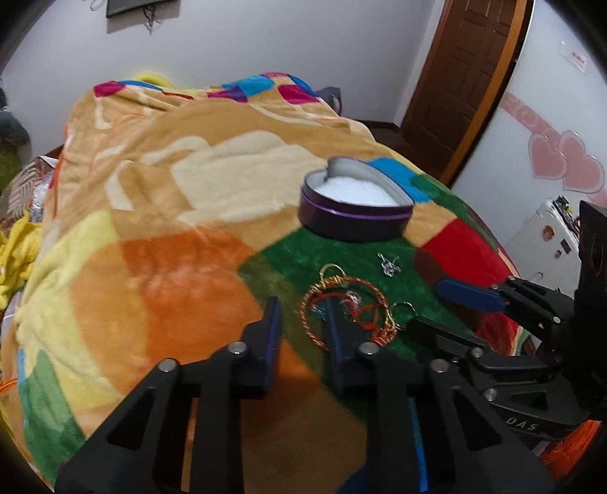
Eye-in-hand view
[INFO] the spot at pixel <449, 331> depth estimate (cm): 10.7
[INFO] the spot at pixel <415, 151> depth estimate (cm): 177.9
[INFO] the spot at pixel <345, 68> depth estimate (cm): 130.9
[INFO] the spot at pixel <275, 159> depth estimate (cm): 26.9
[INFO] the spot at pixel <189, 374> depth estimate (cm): 6.6
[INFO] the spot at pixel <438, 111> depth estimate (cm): 146.2
